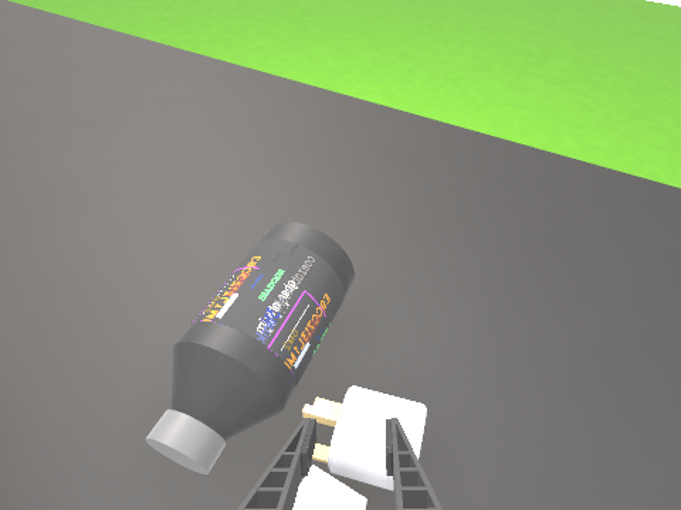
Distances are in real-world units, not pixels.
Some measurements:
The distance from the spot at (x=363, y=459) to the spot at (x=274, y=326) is 0.070 m.
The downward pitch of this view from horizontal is 47°.
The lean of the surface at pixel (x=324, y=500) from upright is 90°.
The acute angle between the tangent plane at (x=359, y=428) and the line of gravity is 88°.
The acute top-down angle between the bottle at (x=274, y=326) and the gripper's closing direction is 69°.
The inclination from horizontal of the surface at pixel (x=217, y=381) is 39°.
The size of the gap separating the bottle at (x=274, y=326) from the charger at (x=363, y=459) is 0.009 m.
